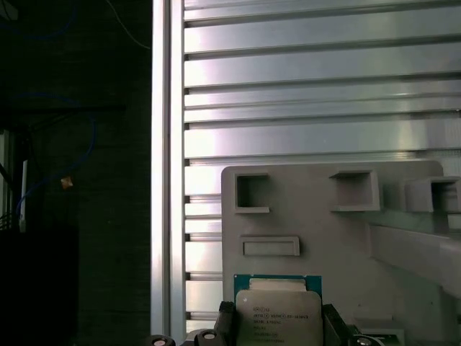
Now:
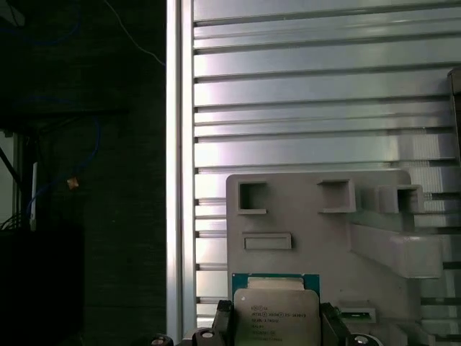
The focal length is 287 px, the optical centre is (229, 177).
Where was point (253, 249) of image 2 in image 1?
[254, 255]
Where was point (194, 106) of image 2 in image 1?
[184, 87]
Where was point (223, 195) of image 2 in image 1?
[218, 191]
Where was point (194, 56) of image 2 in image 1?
[184, 29]
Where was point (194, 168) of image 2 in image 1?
[184, 159]
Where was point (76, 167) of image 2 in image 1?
[70, 166]
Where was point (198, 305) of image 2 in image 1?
[188, 321]
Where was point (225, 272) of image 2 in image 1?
[219, 282]
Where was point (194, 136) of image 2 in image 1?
[184, 122]
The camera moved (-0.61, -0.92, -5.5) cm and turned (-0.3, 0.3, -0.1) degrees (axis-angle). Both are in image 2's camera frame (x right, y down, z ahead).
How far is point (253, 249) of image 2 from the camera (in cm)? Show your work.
In image 1: (254, 255)
Lens distortion: small
Corrected for the turn = (254, 255) rotated by (0.3, -0.3, 0.1) degrees = (252, 253)
Disparity in y = 253 - 249 = 4 px, too small to triangulate
Depth by eye ≈ 33.9 cm
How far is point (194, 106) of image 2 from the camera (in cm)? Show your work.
In image 1: (184, 87)
Lens distortion: small
Corrected for the turn = (184, 87) rotated by (0.3, -0.3, 0.1) degrees = (183, 85)
Disparity in y = 85 - 106 = -21 px
Pixels from centre = 85 - 177 = -92 px
Depth = (focal length × move down - pixels from centre × move ahead) / disparity = (287 × (-0.92) - (-92) × (-5.5)) / (-21) = (-264.04 - 506) / (-21) = -770.04 / (-21) = 36.7 cm
